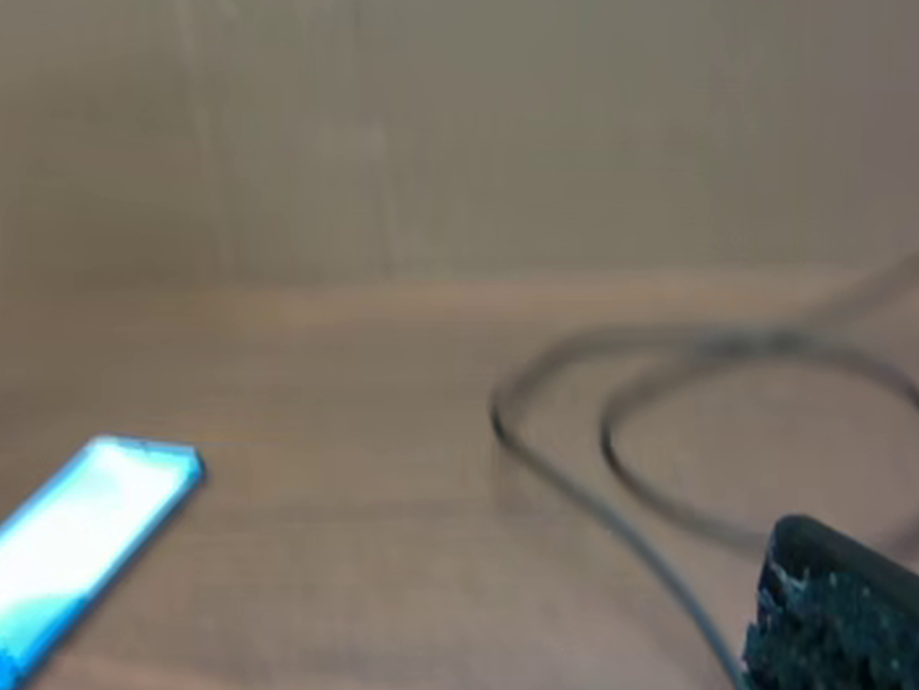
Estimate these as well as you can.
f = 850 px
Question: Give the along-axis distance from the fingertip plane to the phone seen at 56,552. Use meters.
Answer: 0.235

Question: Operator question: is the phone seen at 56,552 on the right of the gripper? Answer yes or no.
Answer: no

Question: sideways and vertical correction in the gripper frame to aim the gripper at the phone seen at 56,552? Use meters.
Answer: left by 0.144; down by 0.231

